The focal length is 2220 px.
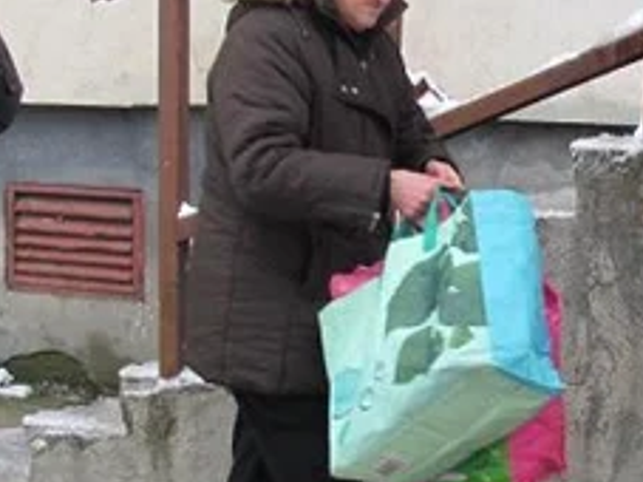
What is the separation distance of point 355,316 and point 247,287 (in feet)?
1.06

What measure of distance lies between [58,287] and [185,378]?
258 cm

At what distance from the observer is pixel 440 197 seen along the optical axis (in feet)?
13.1

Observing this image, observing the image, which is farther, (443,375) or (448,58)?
(448,58)

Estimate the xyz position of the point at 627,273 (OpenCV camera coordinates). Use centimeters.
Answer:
(66, 7, 474)

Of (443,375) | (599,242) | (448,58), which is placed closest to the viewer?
(443,375)

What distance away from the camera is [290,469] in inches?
169

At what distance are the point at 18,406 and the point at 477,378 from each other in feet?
13.0

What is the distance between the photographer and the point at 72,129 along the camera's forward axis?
25.7ft

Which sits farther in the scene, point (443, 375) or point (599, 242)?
point (599, 242)

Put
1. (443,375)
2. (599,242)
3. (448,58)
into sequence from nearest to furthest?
1. (443,375)
2. (599,242)
3. (448,58)

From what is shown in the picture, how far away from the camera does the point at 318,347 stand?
425 centimetres

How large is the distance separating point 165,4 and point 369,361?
5.37 ft

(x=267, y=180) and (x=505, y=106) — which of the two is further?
(x=505, y=106)

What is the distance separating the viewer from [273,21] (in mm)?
4251

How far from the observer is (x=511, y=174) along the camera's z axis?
684cm

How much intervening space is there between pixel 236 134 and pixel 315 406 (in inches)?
21.8

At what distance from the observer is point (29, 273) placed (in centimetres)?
793

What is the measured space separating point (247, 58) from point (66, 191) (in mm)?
3711

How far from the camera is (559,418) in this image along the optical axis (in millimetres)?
4148

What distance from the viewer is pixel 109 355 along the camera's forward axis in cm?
778

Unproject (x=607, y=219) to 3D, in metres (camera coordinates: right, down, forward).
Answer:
(0.61, -0.05, 4.74)

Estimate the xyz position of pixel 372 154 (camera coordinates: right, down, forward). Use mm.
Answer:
(100, -170, 4359)
